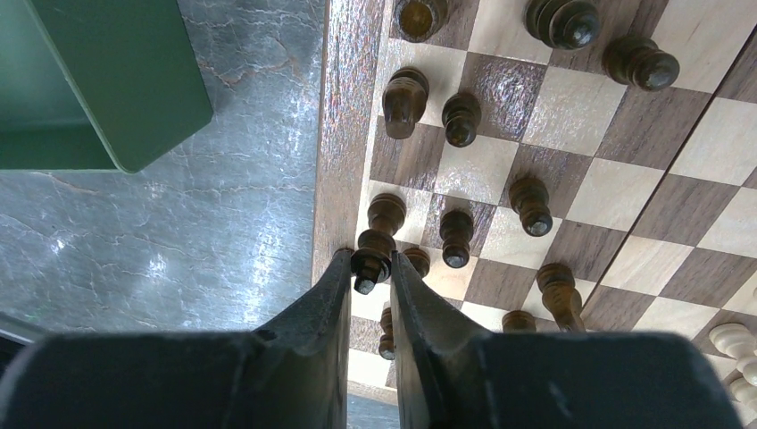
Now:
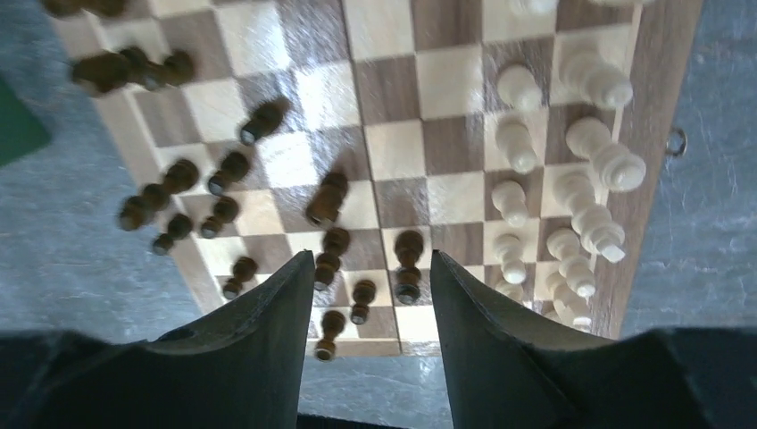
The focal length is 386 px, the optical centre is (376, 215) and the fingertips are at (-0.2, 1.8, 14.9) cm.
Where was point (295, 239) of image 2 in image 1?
[470, 309]
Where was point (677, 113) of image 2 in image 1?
out of view
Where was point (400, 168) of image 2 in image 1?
[637, 283]
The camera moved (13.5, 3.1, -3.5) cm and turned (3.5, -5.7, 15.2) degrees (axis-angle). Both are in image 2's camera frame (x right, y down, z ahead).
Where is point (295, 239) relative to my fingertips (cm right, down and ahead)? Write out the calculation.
In image 1: (470, 309)
Lens distortion: small
Corrected for the turn = (470, 309) rotated by (-3.5, 5.7, -15.2) degrees = (539, 303)
Disparity in x = 539 − 295 = 244 px
Pixels from centre = 539 − 376 = 163 px
Depth = (focal length × move right − pixels from centre × move ahead) ÷ disparity = (386 × 13.5 − 163 × (-3.5)) ÷ 244 = (5211 − (-570.5)) ÷ 244 = 5781.5 ÷ 244 = 23.7 cm
Right of the camera = (x − centre x) × depth ÷ focal length = (295 − 376) × 23.7 ÷ 386 = -5.0 cm
Down from the camera = (y − centre y) × depth ÷ focal length = (239 − 215) × 23.7 ÷ 386 = 1.5 cm
From the fingertips = (right, down, depth) − fingertips = (-5.0, 1.5, 23.7) − (-0.2, 1.8, 14.9) = (-4.8, -0.3, 8.8) cm
Would closing now pinch that exact spot? no
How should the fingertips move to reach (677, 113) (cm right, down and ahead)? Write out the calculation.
In image 1: out of view, so can't triangulate
Estimated depth ≈ 19.6 cm
Right of the camera = (x − centre x) × depth ÷ focal length = (677 − 376) × 19.6 ÷ 386 = 15.3 cm
Down from the camera = (y − centre y) × depth ÷ focal length = (113 − 215) × 19.6 ÷ 386 = -5.2 cm
From the fingertips = (right, down, depth) − fingertips = (15.3, -5.2, 19.6) − (-0.2, 1.8, 14.9) = (15.5, -7.0, 4.7) cm
Would closing now pinch that exact spot? no
